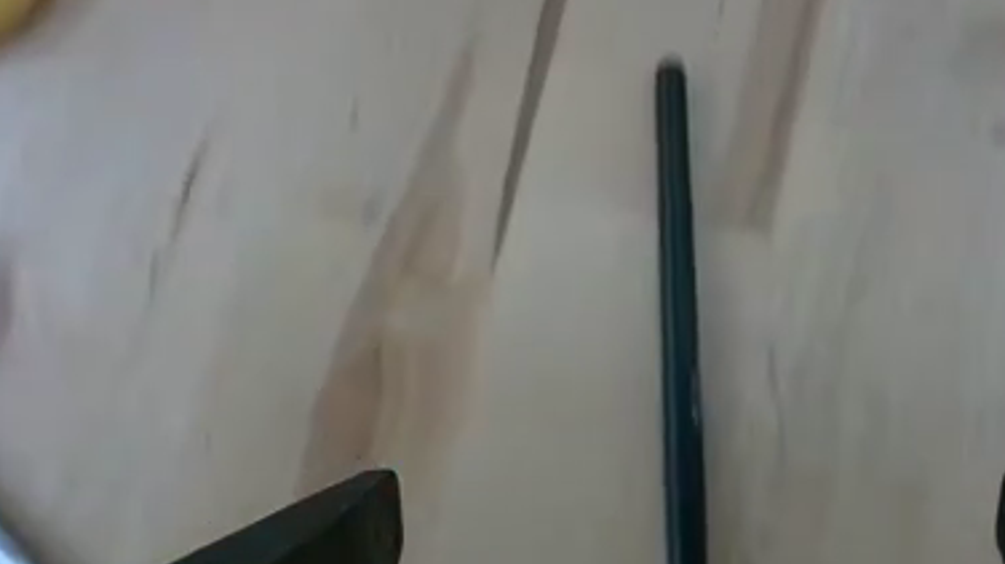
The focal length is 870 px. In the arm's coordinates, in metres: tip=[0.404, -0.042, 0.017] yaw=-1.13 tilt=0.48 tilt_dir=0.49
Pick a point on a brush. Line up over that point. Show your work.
Brush: at (680, 407)
Where the gripper would land: (693, 492)
Error right in the image ≈ -0.002 m
Error up in the image ≈ 0.014 m
Image right, in the arm's axes = (cos(yaw), sin(yaw)) = (cos(-1.13), sin(-1.13)) = (0.427, -0.904)
Image up, in the arm's axes = (-sin(yaw), cos(yaw)) = (0.904, 0.427)
Move = error right * image right + error up * image up = -0.002 * (0.427, -0.904) + 0.014 * (0.904, 0.427) = (0.012, 0.008) m
Target = tip + move = (0.404, -0.042) + (0.012, 0.008) = (0.416, -0.034) m
Distance to move = sqrt(0.012^2 + 0.008^2) = 0.014 m
Lined up before moving (within 0.02 m)? 0.014 < 0.02, so yes
